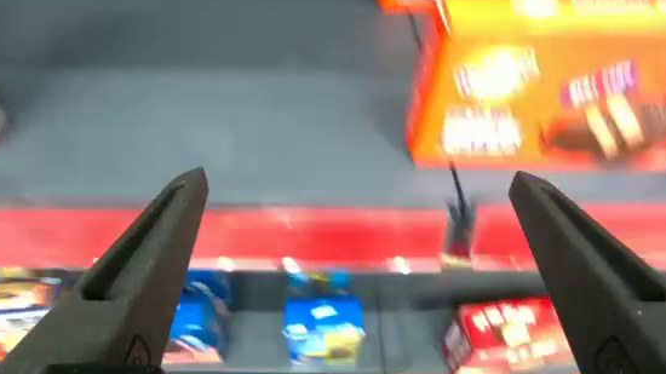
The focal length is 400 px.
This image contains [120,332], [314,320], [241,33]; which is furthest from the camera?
[314,320]

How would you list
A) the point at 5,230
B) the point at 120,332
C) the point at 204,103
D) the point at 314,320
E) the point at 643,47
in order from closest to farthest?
1. the point at 120,332
2. the point at 643,47
3. the point at 5,230
4. the point at 204,103
5. the point at 314,320

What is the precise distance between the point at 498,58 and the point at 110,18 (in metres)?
0.368

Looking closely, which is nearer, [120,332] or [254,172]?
[120,332]

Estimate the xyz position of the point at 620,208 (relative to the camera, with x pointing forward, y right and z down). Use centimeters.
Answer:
(24.7, 18.1, 1.4)

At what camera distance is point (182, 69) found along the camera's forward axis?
335mm

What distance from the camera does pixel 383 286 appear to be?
0.643m

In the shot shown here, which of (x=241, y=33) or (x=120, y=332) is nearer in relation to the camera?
(x=120, y=332)

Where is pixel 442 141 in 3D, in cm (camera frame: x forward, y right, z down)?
(25.1, 6.9, -2.9)

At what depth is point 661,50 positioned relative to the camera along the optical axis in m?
0.204

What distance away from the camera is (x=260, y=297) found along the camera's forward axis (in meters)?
0.619

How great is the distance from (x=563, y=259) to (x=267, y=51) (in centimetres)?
31.0

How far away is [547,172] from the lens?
264mm

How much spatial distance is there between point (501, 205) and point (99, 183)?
25.6 cm

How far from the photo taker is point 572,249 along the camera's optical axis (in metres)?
0.092

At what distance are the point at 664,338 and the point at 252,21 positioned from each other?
15.41 inches

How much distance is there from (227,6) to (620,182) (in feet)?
1.240

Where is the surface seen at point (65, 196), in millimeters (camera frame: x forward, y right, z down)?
(246, -167, 6)

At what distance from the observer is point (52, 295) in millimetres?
461

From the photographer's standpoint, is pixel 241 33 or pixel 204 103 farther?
pixel 241 33

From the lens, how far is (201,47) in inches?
13.97

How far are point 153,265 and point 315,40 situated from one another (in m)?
0.314

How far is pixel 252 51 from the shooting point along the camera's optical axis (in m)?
0.350
